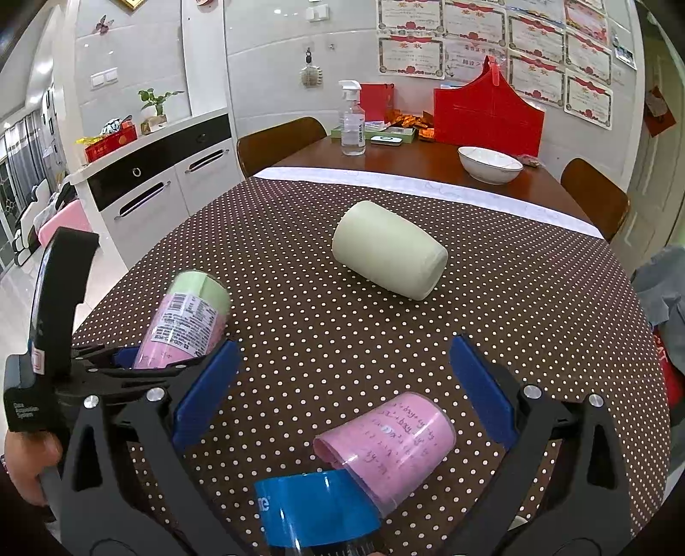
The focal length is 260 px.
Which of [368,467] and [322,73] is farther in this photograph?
[322,73]

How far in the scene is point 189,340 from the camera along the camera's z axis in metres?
0.17

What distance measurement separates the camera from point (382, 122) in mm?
912

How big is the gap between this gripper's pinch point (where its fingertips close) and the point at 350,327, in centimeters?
12.4

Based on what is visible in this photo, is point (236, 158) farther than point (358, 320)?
Yes

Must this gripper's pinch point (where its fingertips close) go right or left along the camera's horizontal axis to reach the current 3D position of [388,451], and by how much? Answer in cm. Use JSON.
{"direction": "right", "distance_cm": 2.2}

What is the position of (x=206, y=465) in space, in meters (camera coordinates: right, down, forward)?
(-0.108, 0.158, 0.141)

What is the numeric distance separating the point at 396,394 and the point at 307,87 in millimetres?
1270

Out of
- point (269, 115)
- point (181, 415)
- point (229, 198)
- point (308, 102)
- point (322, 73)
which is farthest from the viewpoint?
point (269, 115)

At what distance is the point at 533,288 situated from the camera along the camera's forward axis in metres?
0.27

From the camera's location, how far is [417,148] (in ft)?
2.45

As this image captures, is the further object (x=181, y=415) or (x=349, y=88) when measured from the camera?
(x=349, y=88)

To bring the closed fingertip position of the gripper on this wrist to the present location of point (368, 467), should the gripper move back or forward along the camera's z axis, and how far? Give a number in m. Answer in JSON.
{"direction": "back", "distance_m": 0.025}

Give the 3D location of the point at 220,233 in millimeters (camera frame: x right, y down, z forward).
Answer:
(-199, -50, 392)

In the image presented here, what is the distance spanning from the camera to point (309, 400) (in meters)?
0.19

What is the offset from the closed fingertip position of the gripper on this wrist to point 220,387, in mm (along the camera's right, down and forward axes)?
(-51, 13, -40)

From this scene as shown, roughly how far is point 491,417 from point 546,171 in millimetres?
941

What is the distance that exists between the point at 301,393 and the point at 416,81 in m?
1.14

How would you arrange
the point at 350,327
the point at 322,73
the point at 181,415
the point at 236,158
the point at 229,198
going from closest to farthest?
the point at 181,415 < the point at 350,327 < the point at 229,198 < the point at 322,73 < the point at 236,158

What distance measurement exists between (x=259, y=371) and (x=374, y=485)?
5.84 inches

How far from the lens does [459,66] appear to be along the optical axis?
76.4 cm

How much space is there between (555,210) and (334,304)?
1.741ft

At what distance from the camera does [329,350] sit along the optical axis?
9.14 inches

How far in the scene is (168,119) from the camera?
1.12 meters

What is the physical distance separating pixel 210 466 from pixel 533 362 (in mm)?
301

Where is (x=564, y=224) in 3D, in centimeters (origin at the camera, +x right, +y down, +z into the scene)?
(44.2, -8.0, 39.0)

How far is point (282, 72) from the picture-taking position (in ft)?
3.29
